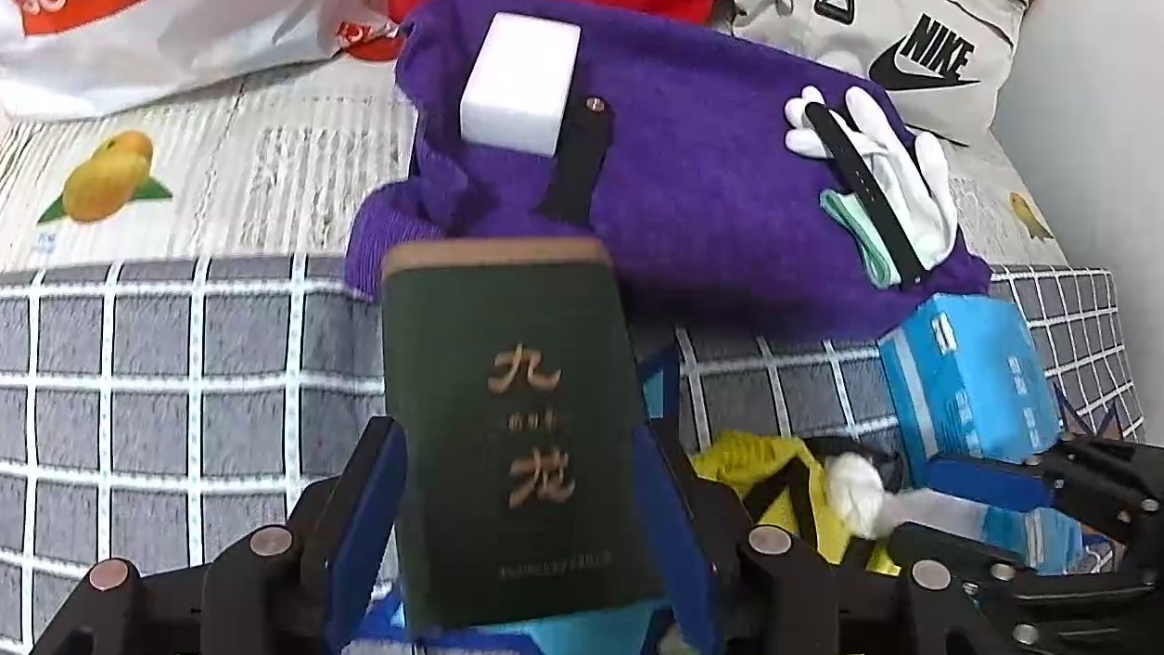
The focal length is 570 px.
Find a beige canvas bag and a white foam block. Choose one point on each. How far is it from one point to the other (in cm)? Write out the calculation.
Beige canvas bag: pixel (900, 12), depth ≈ 32.7 cm
White foam block: pixel (518, 87), depth ≈ 27.3 cm
Offset across the image ≈ 31.2 cm
Depth offset = 32.7 − 27.3 = 5.4 cm
Distance = √(offset across the image² + depth offset²) = √(31.2² + 5.4²) = 31.7 cm
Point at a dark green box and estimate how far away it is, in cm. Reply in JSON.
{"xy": [516, 439], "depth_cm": 15.5}
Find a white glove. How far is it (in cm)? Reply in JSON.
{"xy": [889, 160], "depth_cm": 30.9}
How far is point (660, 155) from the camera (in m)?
0.31
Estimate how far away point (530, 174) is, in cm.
28.4
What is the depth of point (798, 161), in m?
0.33
